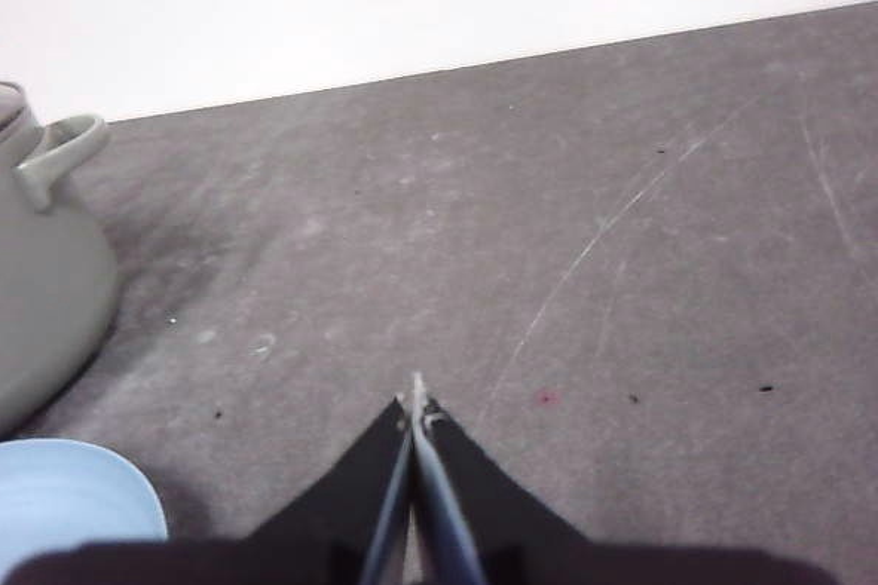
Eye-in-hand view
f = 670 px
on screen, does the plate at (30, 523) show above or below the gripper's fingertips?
below

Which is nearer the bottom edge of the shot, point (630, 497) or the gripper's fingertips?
point (630, 497)

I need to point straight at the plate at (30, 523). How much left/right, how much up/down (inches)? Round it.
left by 6 in, down by 5 in

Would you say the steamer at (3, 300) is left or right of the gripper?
left

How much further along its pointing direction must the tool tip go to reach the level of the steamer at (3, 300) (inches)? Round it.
7 in

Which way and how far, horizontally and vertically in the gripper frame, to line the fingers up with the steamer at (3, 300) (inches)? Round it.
left by 7 in, down by 2 in

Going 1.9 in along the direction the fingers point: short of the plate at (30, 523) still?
yes

